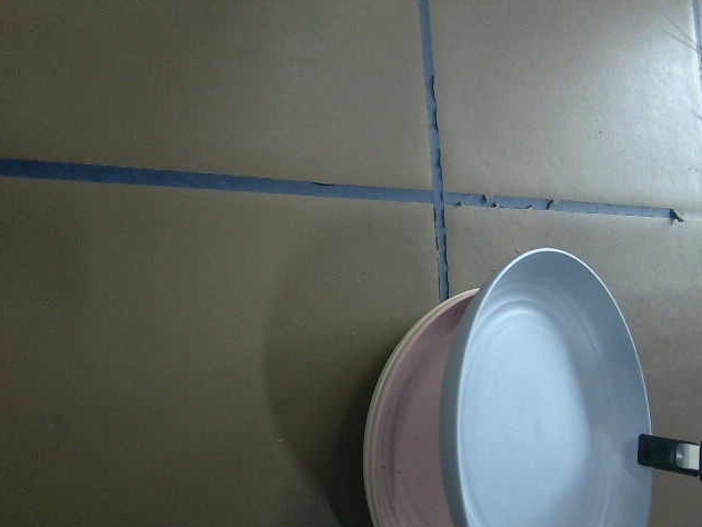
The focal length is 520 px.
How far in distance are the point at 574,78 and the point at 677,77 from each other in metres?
0.171

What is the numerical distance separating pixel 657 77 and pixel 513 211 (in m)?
0.271

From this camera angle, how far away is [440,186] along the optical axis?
1.327ft

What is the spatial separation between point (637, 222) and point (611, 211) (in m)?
0.039

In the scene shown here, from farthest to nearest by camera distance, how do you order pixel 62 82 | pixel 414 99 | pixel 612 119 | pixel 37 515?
pixel 612 119, pixel 414 99, pixel 62 82, pixel 37 515

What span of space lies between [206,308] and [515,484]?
0.733 ft

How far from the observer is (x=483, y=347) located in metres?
0.333

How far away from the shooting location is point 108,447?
282 millimetres

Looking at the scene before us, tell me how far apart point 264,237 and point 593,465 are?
0.274m

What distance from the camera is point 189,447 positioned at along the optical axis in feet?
0.989

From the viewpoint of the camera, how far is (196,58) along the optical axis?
0.326m

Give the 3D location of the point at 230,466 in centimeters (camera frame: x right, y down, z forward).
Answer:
(-7.3, 12.2, 31.1)

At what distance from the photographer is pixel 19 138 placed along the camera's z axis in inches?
10.93

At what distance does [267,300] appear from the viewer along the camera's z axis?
332 millimetres

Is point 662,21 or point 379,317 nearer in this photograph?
point 379,317

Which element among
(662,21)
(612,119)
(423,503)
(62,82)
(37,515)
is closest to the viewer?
(37,515)

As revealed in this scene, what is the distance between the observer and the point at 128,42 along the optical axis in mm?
308

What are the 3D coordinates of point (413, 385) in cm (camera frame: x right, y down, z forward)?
(4.3, 8.3, 35.3)

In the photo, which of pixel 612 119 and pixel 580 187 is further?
pixel 612 119

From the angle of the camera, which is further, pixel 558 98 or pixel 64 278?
pixel 558 98

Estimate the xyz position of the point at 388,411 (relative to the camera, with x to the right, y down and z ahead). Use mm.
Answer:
(24, 96, 335)

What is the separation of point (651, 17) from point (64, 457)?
669 mm

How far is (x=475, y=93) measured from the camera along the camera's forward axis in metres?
0.431
